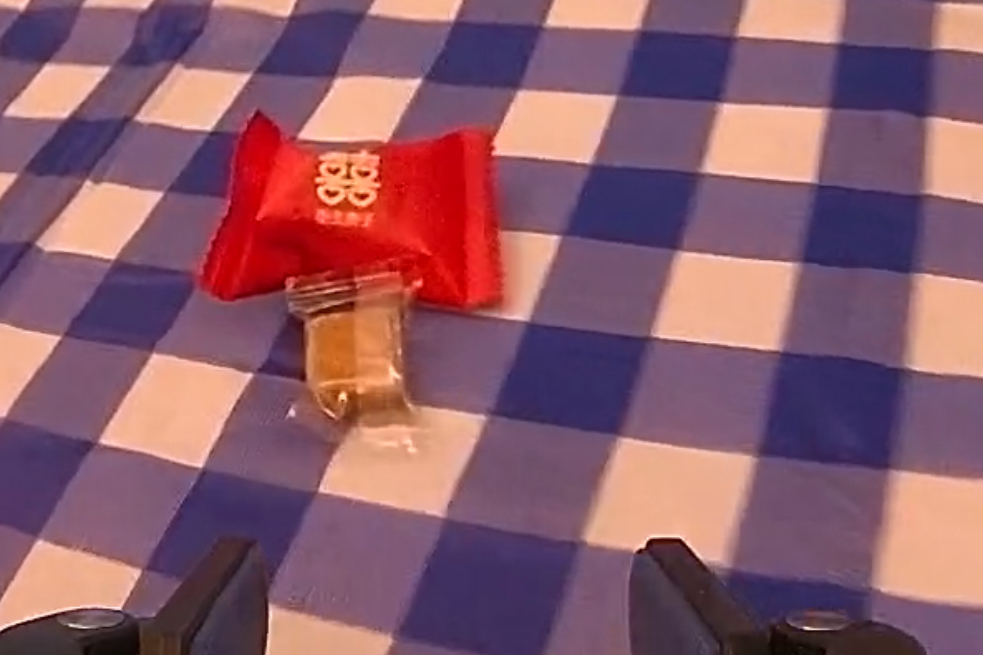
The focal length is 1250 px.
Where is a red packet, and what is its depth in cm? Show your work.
Location: (415, 203)
Edge pixels: (225, 205), (495, 216)
Apparent size = √((495 − 225)² + (216 − 205)²) = 270 px
Physical size ≈ 6.1 cm
Depth = focal length × physical size ÷ apparent size = 1250 × 6.1 ÷ 270 = 28.2 cm
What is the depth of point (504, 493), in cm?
23.8
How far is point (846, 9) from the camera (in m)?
0.33
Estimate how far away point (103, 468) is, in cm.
26.1
